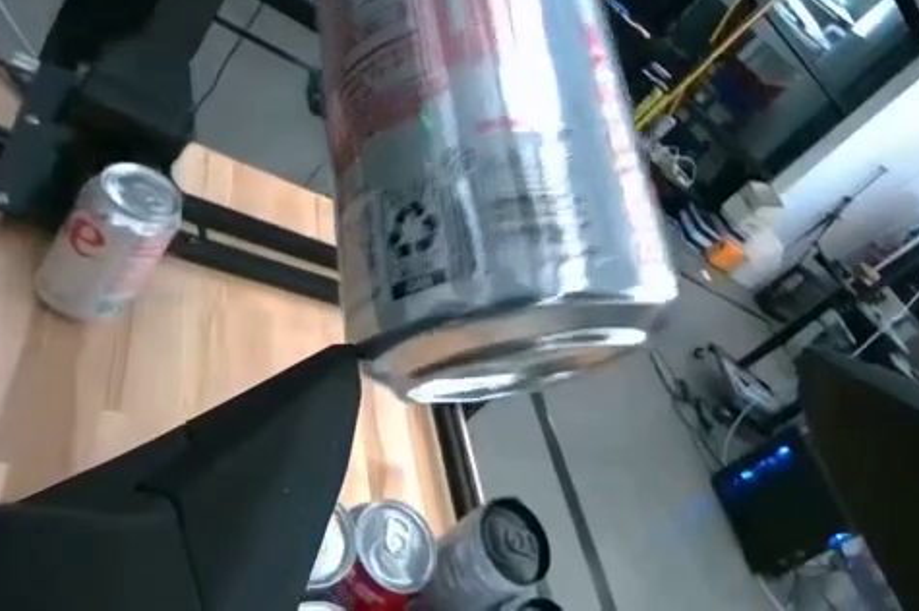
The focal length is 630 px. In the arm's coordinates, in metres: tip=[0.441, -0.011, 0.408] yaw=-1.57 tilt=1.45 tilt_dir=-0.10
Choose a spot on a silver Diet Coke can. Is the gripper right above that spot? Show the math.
Silver Diet Coke can: at (511, 283)
Where the gripper would land: below the image
Error right in the image ≈ -0.021 m
Error up in the image ≈ 0.005 m
Image right, in the arm's axes = (cos(yaw), sin(yaw)) = (cos(-1.57), sin(-1.57)) = (0.001, -1.000)
Image up, in the arm's axes = (-sin(yaw), cos(yaw)) = (1.000, 0.001)
Move = error right × image right + error up × image up = -0.021 × (0.001, -1.000) + 0.005 × (1.000, 0.001) = (0.005, 0.021) m
Goal = tip + move = (0.441, -0.011) + (0.005, 0.021) = (0.446, 0.010) m
Length of the move = √(0.005² + 0.021²) = 0.022 m
Lined up (within 0.02 m)? 0.022 ≥ 0.02, so no
